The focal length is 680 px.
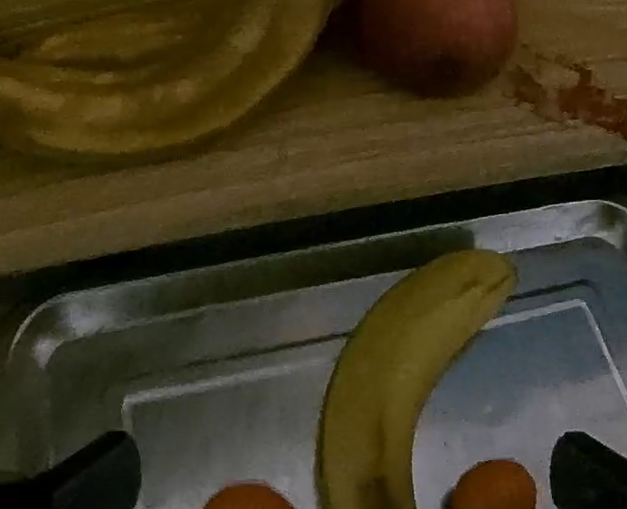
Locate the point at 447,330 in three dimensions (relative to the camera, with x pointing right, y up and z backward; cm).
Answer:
(4.9, -2.8, -24.0)

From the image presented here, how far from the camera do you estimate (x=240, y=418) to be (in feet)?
0.817

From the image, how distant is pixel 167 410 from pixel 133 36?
14.7cm

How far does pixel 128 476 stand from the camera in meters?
0.127

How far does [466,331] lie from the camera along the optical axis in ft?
0.810

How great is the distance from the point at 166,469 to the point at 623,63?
0.905 feet

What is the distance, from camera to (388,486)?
209mm

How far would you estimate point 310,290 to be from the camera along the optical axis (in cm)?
27.8

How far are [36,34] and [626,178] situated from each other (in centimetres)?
26.8

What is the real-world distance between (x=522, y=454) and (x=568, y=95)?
0.157m

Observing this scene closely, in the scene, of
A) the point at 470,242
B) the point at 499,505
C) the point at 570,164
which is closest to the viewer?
the point at 499,505

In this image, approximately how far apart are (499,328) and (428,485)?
7.5 cm

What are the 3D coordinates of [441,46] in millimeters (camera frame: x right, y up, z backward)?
(49, 80, -244)

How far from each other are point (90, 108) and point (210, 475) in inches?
5.50

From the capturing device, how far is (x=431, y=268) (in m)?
0.254

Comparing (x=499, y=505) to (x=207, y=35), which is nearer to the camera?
(x=499, y=505)

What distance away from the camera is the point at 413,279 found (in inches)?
9.86

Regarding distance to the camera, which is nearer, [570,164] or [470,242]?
[570,164]

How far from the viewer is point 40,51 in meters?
0.231

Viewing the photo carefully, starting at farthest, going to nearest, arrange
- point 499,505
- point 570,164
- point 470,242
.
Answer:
point 470,242
point 570,164
point 499,505

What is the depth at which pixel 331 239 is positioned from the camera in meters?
0.278

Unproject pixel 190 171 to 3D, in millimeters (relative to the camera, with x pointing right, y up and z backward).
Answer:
(-47, 32, -249)

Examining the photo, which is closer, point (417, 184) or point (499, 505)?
point (499, 505)
